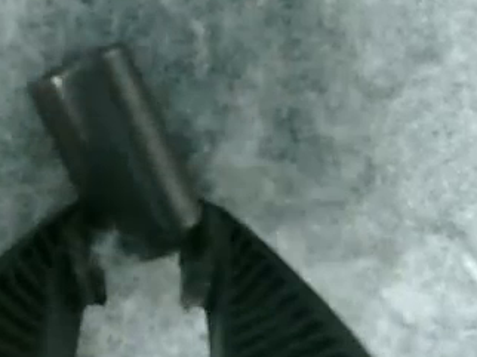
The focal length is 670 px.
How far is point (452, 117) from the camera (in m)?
0.15
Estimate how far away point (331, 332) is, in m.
0.09
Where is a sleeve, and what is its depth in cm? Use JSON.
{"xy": [114, 147], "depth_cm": 11.6}
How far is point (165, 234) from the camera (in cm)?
11.9
